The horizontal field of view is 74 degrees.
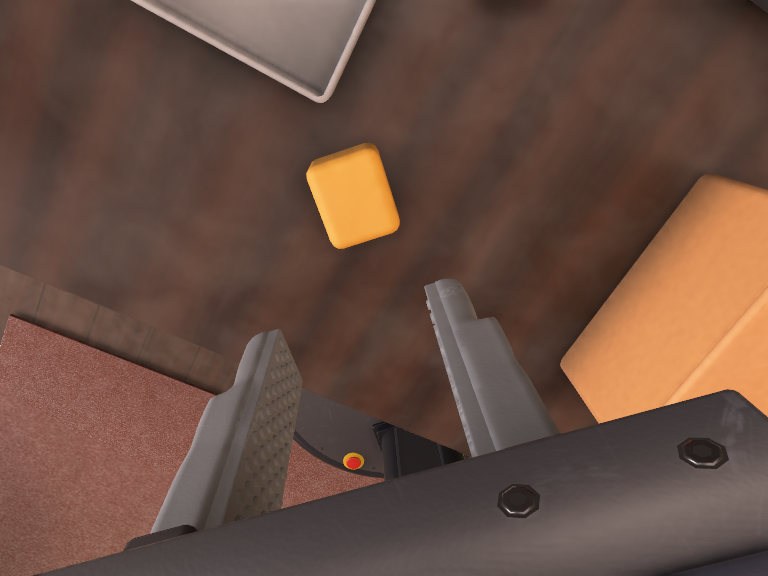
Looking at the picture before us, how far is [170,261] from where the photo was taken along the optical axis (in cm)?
30.8

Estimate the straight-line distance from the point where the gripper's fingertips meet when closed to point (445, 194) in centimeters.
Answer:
16.6

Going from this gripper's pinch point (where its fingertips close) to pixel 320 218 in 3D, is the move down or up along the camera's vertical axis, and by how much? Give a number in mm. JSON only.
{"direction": "up", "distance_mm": 55}

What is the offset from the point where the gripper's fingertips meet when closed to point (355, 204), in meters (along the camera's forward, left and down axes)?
(0.114, 0.008, -0.058)

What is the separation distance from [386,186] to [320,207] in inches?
1.44

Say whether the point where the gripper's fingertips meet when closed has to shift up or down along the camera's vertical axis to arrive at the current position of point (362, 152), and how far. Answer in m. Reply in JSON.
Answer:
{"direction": "up", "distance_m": 0.083}

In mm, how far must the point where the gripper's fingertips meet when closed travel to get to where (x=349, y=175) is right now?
130

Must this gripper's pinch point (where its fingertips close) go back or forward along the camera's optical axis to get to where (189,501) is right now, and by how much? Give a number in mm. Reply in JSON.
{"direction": "back", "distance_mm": 62}

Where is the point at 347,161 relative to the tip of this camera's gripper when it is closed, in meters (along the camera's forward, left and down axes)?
(0.106, 0.012, -0.079)

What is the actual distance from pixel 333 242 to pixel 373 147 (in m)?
0.055

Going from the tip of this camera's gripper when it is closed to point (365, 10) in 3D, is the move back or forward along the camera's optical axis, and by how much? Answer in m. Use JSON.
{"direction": "forward", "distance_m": 0.070}

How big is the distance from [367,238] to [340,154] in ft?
0.152

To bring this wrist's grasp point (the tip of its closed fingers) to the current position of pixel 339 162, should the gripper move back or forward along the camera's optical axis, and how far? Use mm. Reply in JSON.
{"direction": "forward", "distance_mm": 106}

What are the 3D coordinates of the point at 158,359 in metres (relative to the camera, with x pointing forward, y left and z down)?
(1.333, 0.588, 0.186)

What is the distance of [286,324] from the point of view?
0.329 m

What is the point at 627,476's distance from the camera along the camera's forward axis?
2.22 inches

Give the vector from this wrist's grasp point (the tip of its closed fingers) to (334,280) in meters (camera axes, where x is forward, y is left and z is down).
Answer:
(0.163, 0.024, -0.019)

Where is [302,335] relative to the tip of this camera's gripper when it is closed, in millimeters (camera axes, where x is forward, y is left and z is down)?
(177, 46, 17)

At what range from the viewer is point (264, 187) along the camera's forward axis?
0.293 metres

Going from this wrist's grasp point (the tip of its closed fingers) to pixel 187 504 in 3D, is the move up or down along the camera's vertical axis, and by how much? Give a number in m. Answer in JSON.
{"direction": "down", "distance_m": 0.025}
